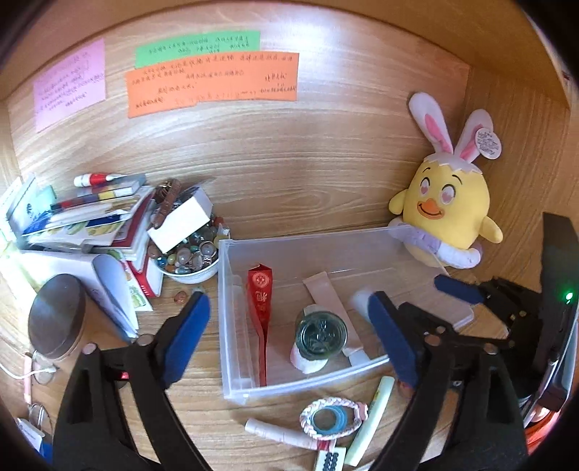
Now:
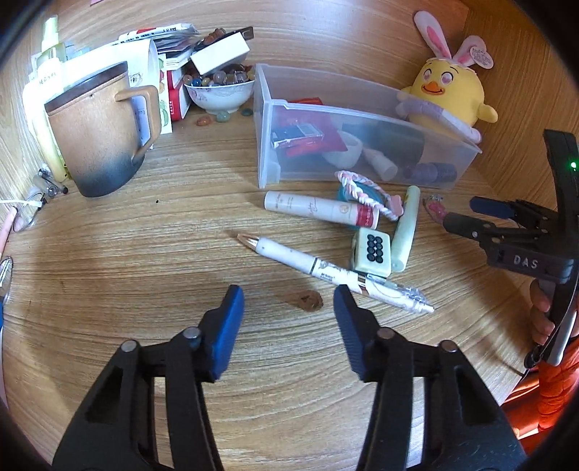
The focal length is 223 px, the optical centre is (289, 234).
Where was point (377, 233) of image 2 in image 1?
[335, 449]
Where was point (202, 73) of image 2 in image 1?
[164, 252]
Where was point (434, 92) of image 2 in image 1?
[432, 215]
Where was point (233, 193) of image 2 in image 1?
[220, 409]
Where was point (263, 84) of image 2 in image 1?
[222, 343]
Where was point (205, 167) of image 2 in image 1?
[191, 376]
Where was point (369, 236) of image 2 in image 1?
[327, 454]
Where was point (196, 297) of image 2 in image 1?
out of view
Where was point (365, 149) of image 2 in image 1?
hidden
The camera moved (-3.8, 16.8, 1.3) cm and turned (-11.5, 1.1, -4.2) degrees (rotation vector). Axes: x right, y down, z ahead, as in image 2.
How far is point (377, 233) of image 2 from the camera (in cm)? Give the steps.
Match in image 1: (335, 449)
Lens distortion: too large to triangulate
Depth by eye ≈ 15.1 cm
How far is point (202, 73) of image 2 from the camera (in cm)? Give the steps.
Match in image 1: (164, 252)
Lens distortion: too large to triangulate
Depth by eye ≈ 21.3 cm
